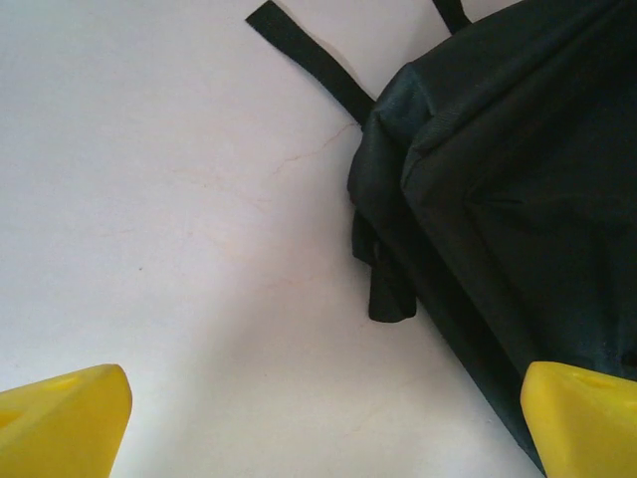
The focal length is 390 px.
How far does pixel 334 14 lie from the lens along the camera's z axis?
0.267m

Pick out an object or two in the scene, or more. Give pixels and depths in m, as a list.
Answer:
- loose strap (309, 56): 0.251 m

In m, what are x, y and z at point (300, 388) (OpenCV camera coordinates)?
(-0.010, 0.081, 0.209)

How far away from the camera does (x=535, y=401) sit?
0.290 feet

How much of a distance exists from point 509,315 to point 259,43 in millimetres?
214

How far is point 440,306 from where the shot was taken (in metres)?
0.228

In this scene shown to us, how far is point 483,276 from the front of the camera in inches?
8.07

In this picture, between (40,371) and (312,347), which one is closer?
(40,371)

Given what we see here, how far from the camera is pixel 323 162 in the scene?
0.791 feet

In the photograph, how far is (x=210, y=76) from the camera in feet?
0.732

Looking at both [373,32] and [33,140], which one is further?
[373,32]

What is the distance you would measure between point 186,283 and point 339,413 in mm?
109

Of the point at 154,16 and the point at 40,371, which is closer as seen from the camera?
the point at 40,371

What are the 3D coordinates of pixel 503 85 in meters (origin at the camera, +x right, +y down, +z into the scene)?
(0.096, -0.080, 0.202)

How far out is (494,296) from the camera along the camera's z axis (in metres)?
0.206

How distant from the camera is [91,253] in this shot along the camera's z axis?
183 millimetres

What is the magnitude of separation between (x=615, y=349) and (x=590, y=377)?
0.152 metres

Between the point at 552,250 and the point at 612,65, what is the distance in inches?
4.78
